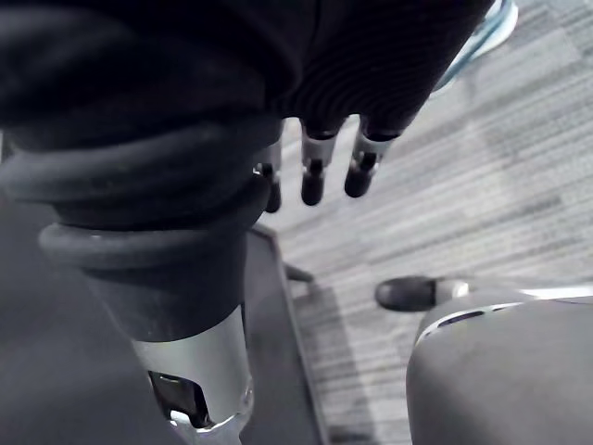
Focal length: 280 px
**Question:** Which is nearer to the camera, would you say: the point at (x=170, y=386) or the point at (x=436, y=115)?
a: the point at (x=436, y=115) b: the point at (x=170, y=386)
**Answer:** b

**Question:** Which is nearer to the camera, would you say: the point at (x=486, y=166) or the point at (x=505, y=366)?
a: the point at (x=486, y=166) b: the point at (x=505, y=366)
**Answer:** b

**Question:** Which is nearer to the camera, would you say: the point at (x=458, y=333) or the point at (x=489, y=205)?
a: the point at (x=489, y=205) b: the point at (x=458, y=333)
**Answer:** b

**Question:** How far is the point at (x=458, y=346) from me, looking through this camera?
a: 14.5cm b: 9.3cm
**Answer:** a

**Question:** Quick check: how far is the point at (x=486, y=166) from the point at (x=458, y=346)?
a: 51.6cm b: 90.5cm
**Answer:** a

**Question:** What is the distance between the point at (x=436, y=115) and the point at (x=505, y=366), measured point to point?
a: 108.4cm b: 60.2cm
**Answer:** b

